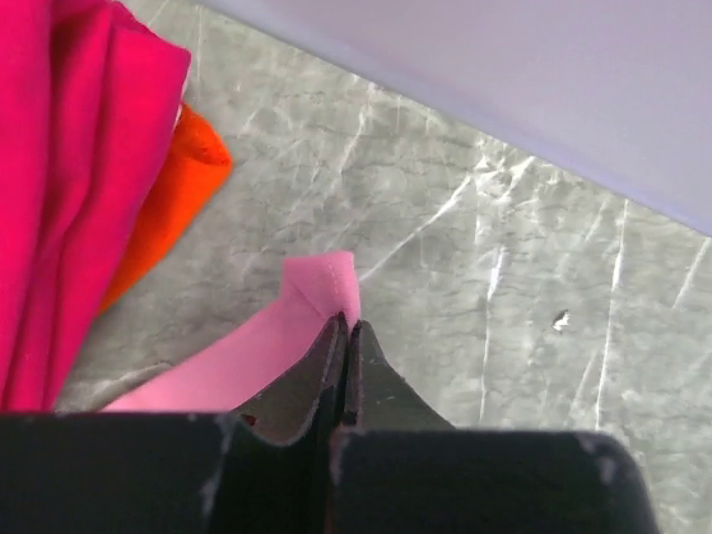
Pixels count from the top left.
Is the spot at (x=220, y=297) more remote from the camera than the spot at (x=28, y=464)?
Yes.
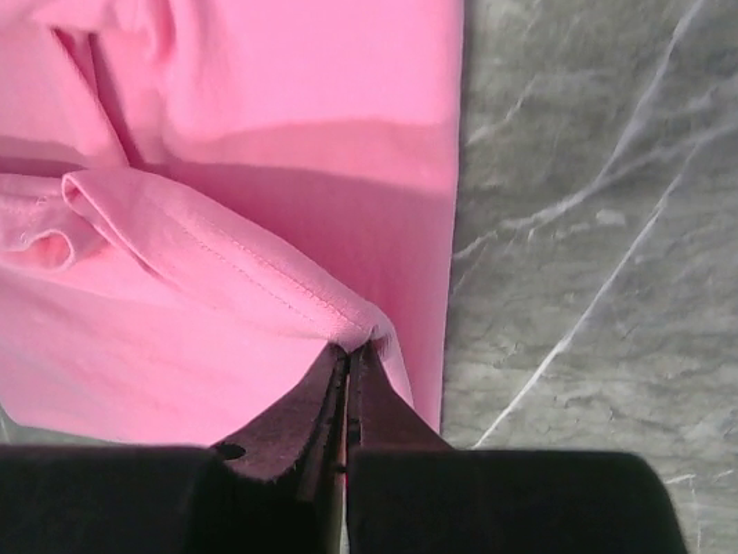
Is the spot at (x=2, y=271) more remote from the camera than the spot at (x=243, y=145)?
Yes.
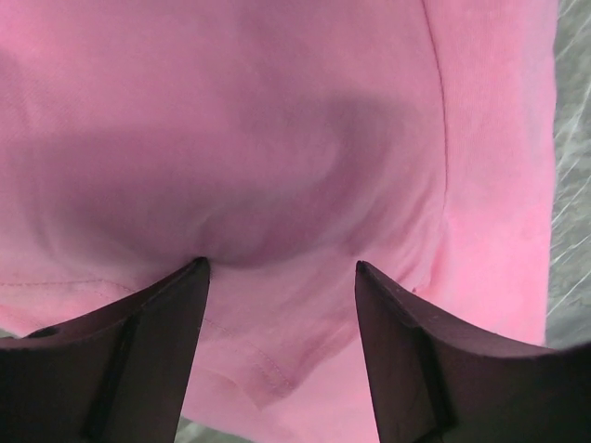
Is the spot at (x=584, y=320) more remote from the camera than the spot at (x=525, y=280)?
Yes.
